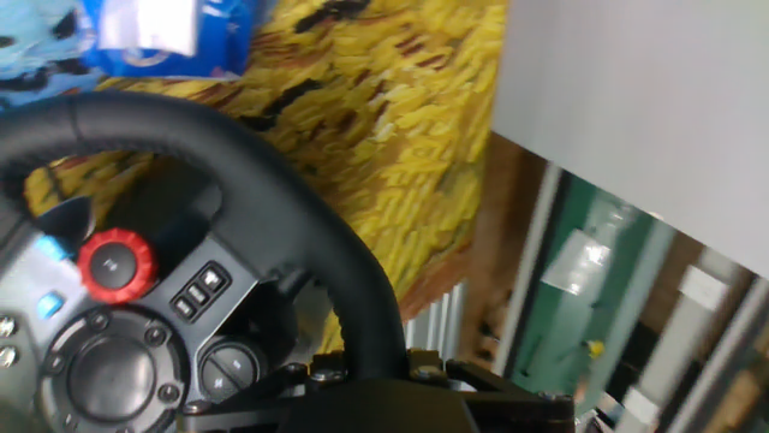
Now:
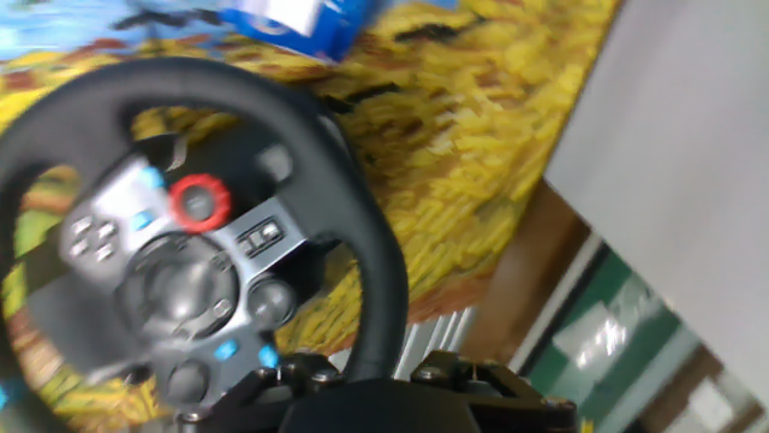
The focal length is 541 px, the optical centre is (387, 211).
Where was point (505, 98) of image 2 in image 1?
[433, 59]
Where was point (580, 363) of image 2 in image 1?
[574, 290]
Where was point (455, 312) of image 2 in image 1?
[446, 293]
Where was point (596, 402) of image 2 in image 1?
[597, 320]
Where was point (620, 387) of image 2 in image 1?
[614, 301]
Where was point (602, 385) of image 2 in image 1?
[598, 303]
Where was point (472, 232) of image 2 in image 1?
[440, 209]
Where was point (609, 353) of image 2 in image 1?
[597, 272]
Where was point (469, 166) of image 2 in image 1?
[417, 143]
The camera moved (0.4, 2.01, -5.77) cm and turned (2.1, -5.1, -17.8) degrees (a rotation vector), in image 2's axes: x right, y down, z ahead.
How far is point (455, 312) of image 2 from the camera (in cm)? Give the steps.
Match in image 1: (446, 293)
Lens distortion: small
Without the rotation = (446, 293) rotated by (-2.1, 5.1, 17.8) degrees = (463, 336)
Parallax in y = 336 − 312 = 24 px
Pixels from centre = 336 − 211 = 125 px
Depth = (focal length × move down − pixels from centre × move ahead) ÷ parallax = (541 × 2.01 − 125 × (-5.77)) ÷ 24 = (1087.41 − (-721.25)) ÷ 24 = 1808.66 ÷ 24 = 75.4 cm
